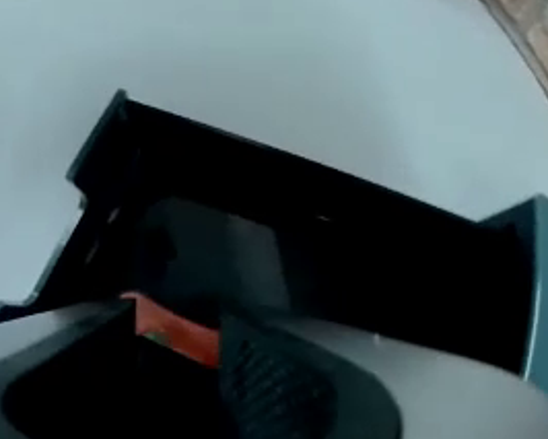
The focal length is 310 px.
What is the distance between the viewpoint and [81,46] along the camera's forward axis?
0.150 meters

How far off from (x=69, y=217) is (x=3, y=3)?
199 millimetres

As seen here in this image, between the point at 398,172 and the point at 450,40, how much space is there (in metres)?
0.153

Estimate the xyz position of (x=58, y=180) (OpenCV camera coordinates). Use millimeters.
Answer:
(-106, -16, 129)

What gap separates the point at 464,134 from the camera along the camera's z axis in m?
0.204

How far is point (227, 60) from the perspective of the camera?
0.565 ft

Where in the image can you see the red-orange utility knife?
(178, 332)

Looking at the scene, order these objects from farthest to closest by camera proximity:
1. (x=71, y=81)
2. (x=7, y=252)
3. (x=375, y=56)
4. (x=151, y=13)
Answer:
(x=375, y=56), (x=151, y=13), (x=71, y=81), (x=7, y=252)

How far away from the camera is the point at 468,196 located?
190 millimetres

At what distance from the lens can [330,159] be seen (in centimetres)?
17.1

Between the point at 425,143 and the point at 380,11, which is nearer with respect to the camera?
the point at 425,143

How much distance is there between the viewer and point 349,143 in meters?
0.177

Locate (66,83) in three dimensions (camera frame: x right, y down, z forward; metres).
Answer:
(-0.119, -0.077, 0.142)

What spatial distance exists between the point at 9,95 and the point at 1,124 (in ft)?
0.070

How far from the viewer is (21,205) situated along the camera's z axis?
12.1 cm

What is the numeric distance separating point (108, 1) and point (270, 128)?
0.154 m

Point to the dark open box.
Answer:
(378, 250)

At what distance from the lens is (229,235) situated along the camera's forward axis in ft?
0.491

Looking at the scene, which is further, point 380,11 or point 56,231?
point 380,11
